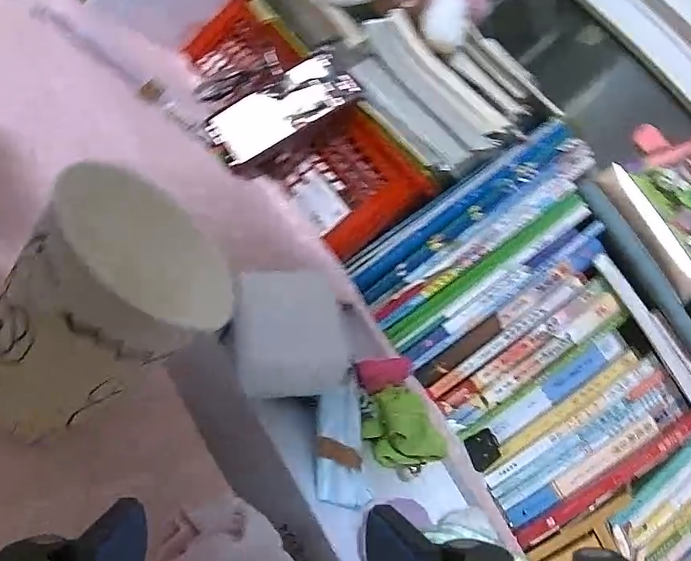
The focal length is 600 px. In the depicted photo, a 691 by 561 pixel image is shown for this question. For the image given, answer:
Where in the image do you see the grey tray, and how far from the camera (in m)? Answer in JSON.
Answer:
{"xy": [270, 474], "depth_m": 0.261}

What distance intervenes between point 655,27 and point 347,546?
2.601 ft

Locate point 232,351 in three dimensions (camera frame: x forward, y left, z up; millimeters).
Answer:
(314, 60, -37)

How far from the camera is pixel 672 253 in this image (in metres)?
0.56

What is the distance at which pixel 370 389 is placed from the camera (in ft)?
1.35

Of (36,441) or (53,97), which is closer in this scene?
(36,441)

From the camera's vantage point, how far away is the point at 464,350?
62.5 centimetres

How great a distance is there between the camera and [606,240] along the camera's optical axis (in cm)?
57.7

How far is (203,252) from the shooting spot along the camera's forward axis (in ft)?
0.71

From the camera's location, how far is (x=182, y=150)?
52.0cm

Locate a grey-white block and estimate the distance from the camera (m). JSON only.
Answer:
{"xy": [287, 336], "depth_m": 0.309}

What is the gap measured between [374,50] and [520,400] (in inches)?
15.71

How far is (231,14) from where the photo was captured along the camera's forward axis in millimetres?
708

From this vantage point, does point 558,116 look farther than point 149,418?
Yes

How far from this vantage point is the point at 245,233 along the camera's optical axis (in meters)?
0.50

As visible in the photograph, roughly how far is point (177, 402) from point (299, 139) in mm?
431

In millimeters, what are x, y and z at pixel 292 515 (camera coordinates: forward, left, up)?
(254, 23, -104)

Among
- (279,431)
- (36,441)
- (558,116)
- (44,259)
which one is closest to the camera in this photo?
(44,259)

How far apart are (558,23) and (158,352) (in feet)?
2.98
